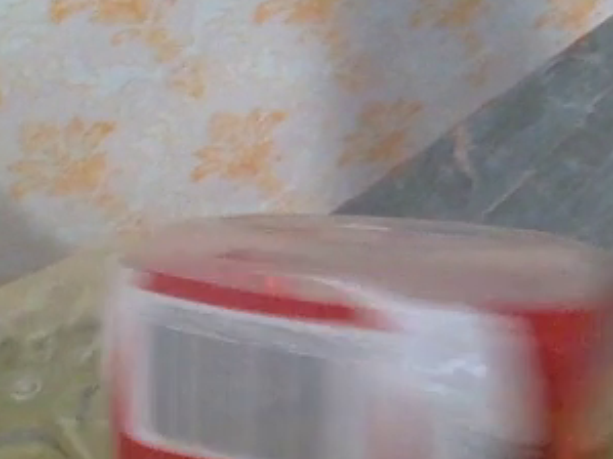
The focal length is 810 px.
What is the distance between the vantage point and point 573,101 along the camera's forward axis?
0.49 m

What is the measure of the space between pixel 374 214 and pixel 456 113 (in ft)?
0.27

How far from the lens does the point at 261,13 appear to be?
1.283ft

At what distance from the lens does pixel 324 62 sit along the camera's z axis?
1.414 feet

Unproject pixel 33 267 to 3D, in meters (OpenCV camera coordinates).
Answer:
(-0.143, 0.021, 0.432)

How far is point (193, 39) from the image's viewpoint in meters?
0.38

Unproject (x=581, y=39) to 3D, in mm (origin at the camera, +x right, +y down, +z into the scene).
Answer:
(174, -119, 514)

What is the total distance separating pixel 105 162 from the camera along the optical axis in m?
0.41

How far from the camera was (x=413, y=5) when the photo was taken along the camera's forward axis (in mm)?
431

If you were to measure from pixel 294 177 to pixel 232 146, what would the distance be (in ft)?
0.17

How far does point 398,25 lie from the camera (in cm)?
43.7

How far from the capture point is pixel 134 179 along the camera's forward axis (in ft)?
1.39

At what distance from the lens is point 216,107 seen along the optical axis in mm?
416

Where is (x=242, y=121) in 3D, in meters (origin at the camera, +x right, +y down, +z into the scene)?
(-0.033, -0.055, 0.433)

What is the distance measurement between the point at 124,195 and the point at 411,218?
0.17m

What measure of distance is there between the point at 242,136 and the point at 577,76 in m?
0.22
